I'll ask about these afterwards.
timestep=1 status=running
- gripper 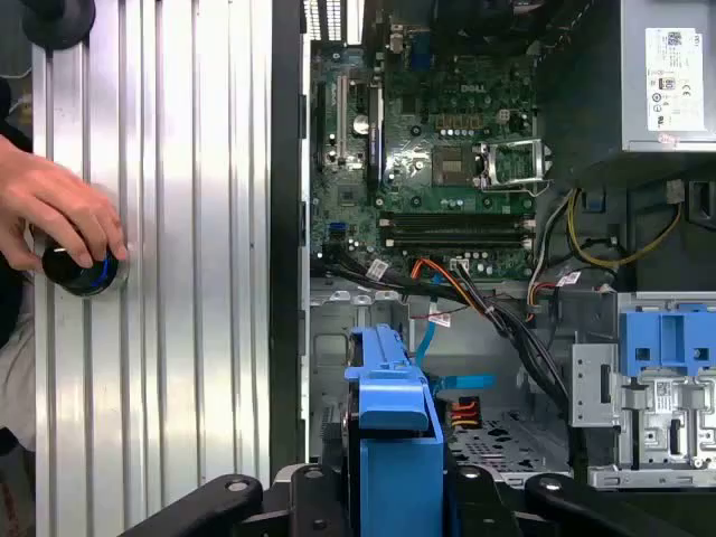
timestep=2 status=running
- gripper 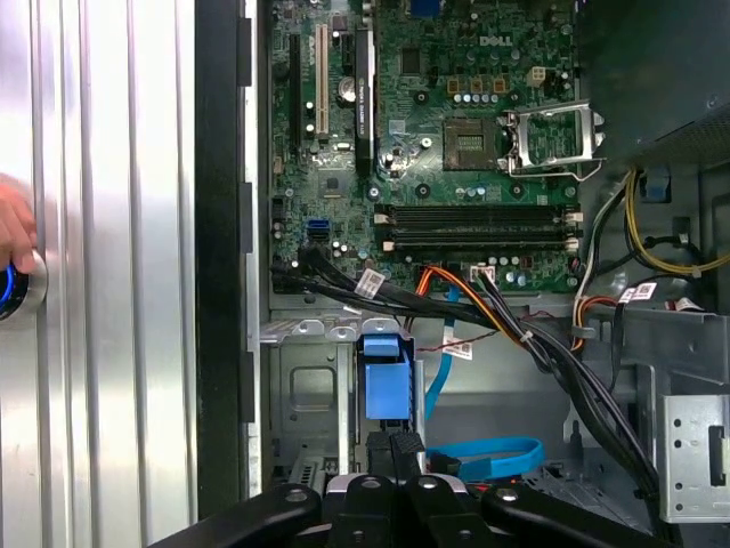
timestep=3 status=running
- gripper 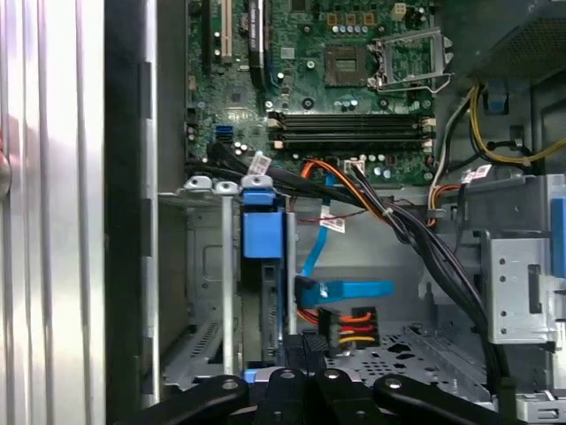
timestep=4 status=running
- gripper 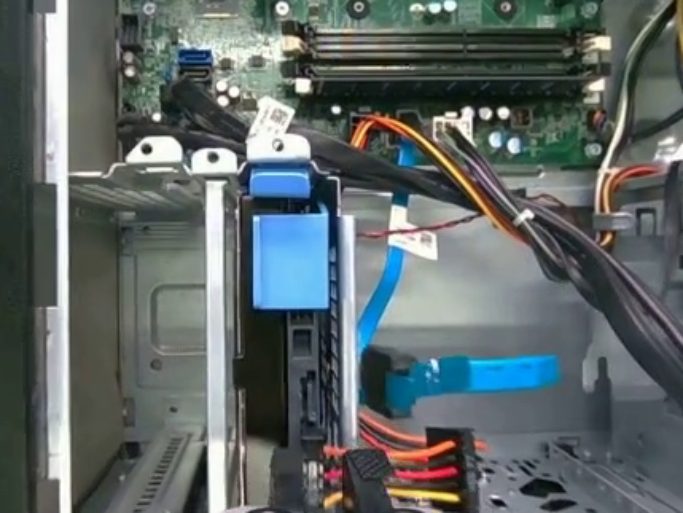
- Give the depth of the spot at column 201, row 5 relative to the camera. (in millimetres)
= 309
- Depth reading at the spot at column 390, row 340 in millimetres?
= 339
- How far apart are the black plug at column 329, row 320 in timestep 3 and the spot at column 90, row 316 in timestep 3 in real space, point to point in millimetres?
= 293
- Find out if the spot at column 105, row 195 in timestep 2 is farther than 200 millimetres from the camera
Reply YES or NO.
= YES
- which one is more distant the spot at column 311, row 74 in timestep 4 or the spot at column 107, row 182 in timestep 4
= spot at column 311, row 74 in timestep 4
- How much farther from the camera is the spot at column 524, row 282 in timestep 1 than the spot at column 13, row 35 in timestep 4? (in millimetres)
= 327
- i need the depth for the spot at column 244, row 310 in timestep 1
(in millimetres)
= 484
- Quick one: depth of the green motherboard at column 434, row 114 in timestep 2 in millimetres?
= 362
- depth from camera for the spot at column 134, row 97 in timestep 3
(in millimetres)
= 189
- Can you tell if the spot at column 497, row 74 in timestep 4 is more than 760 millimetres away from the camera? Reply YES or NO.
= NO
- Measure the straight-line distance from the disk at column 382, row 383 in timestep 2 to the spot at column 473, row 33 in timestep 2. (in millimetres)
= 297
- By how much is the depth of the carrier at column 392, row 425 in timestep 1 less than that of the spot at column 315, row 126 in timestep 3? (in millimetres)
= 226
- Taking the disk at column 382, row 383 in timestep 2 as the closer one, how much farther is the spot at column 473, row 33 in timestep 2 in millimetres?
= 145
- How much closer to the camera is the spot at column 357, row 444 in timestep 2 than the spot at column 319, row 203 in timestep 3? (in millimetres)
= 133
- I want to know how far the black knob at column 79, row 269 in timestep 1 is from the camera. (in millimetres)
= 431
